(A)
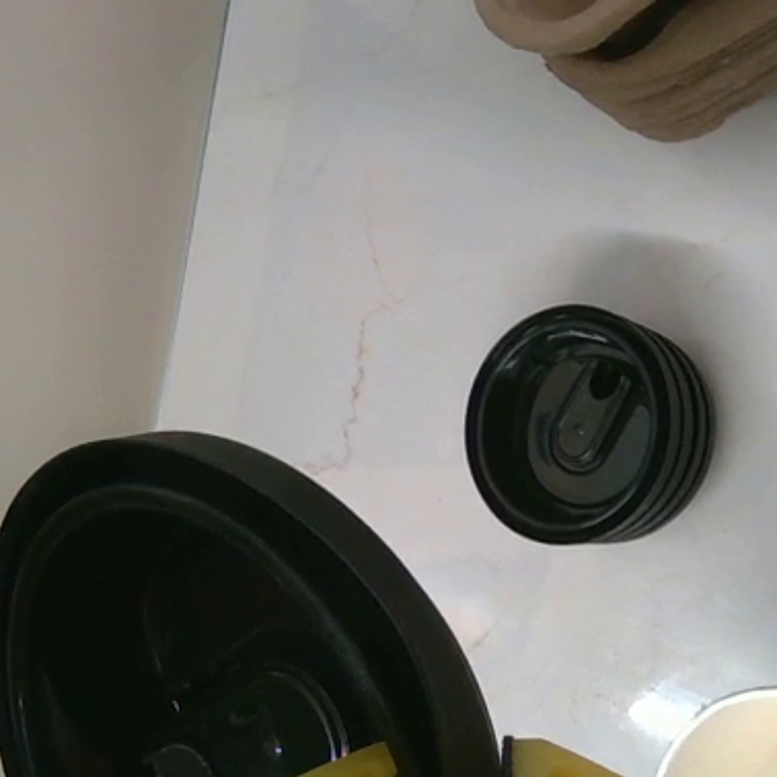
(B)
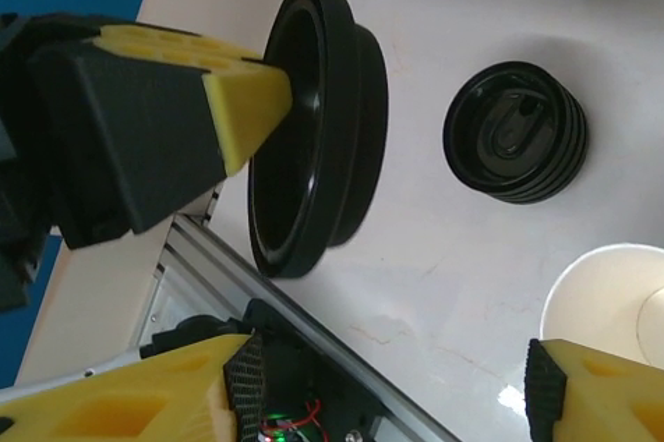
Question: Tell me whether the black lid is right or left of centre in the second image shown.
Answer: right

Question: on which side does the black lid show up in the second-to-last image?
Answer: right

